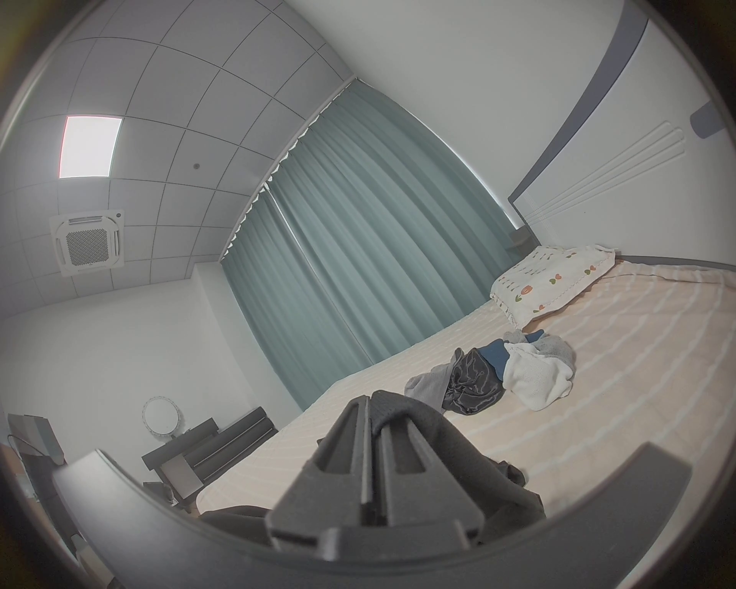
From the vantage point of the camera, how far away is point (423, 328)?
1.661m

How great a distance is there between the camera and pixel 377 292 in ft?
5.847

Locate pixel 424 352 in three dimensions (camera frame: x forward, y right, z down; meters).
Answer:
(1.089, 0.325, 0.327)

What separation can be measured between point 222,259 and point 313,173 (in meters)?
2.226

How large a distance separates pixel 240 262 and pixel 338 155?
204.9cm

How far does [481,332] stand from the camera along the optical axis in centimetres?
80.2

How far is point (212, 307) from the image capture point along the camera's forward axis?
7.979ft

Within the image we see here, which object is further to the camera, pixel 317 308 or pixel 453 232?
pixel 317 308

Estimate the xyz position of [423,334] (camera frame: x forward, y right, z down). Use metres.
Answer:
(1.666, 0.488, 0.339)

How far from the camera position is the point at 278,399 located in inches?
97.03

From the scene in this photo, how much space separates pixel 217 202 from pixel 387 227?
212.3cm

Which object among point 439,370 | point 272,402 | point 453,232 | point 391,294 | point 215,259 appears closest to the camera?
point 439,370

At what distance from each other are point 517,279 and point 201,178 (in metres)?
2.823

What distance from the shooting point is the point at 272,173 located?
2.099 meters

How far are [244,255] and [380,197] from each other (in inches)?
83.88

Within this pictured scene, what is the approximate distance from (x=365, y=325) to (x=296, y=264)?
1.029 meters

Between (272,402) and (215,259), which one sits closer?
(272,402)

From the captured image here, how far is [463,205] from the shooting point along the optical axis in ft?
4.497

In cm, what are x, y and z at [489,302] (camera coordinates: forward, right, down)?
(108.2, 73.7, 4.5)

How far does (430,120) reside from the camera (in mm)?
1160

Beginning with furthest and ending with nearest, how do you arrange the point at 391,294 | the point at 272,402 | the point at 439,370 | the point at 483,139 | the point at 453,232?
the point at 272,402
the point at 391,294
the point at 453,232
the point at 483,139
the point at 439,370

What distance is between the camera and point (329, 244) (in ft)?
6.237
